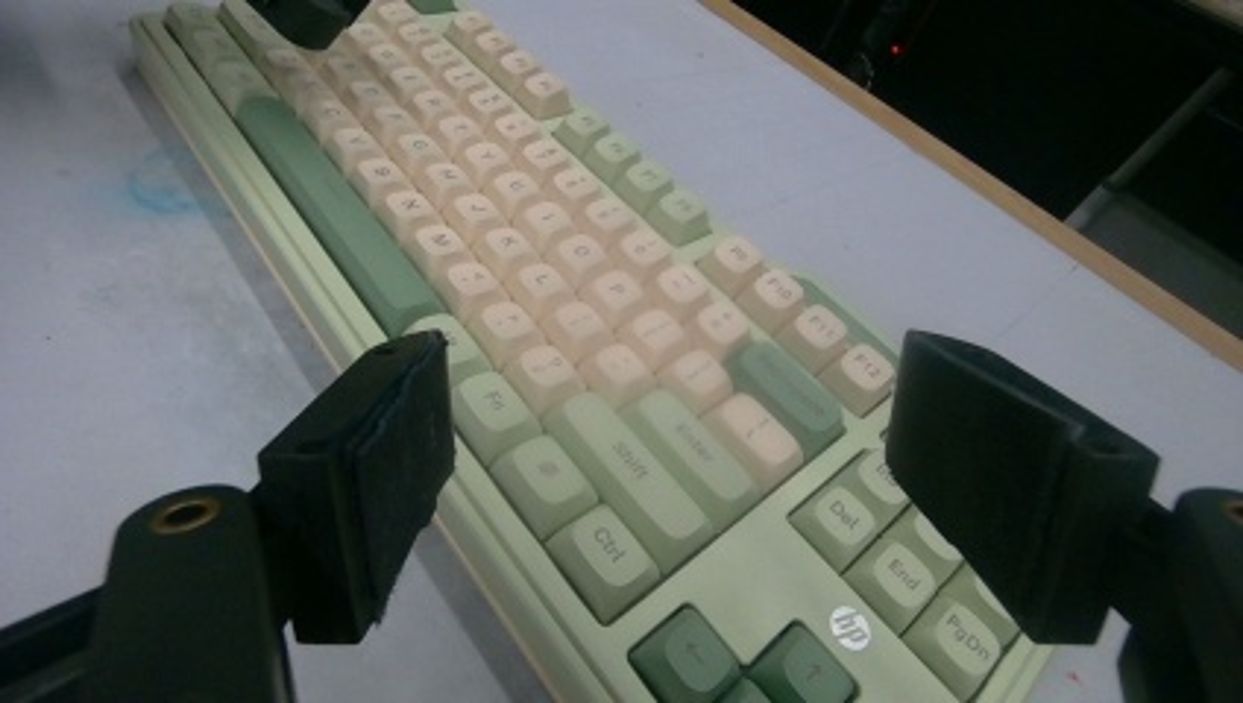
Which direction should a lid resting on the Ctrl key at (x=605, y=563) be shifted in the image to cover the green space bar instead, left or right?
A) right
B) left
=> B
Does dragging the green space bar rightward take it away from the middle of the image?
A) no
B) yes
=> A
